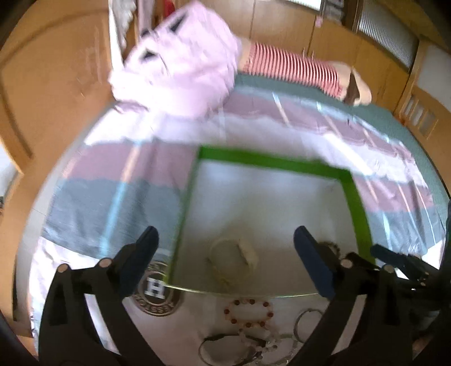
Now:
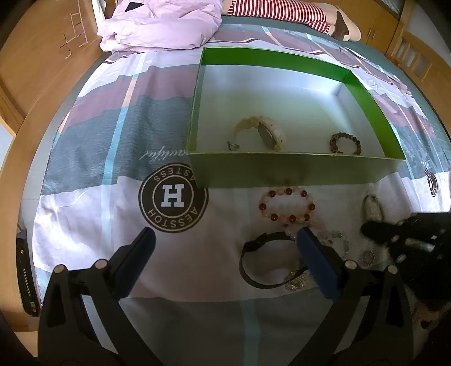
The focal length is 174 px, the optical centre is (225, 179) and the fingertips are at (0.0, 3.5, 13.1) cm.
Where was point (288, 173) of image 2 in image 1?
[254, 289]
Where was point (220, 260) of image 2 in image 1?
[186, 342]
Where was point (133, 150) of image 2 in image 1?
[125, 240]
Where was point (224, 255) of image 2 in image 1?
[189, 339]
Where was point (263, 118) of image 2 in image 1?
[241, 242]
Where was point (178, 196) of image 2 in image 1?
[159, 290]
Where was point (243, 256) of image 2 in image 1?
[203, 343]
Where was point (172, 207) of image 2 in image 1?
[154, 297]
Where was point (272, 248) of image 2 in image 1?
[228, 342]
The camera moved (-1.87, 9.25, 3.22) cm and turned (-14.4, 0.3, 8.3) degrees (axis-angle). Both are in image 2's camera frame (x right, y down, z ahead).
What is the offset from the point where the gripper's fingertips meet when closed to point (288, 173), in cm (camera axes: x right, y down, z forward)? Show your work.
Match in image 1: (254, 289)
Lens distortion: too large to triangulate
Depth by eye: about 16.3 cm
Right of the camera: about 6.2 cm
Down from the camera: about -0.6 cm
Offset = (right, down, depth) - fingertips = (6.2, -0.6, 16.3) - (0.0, 3.5, 13.1) = (6.2, -4.1, 3.2) cm
Between the fingers? no
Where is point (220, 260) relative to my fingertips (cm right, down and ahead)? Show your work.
Match in image 1: (186, 342)
Lens distortion: too large to triangulate
Depth by eye: about 16.1 cm
Right of the camera: about -0.5 cm
Down from the camera: about 8.2 cm
Offset = (right, down, depth) - fingertips = (-0.5, 8.2, 16.1) - (0.0, 3.5, 13.1) = (-0.5, 4.7, 3.0) cm
Between the fingers? no
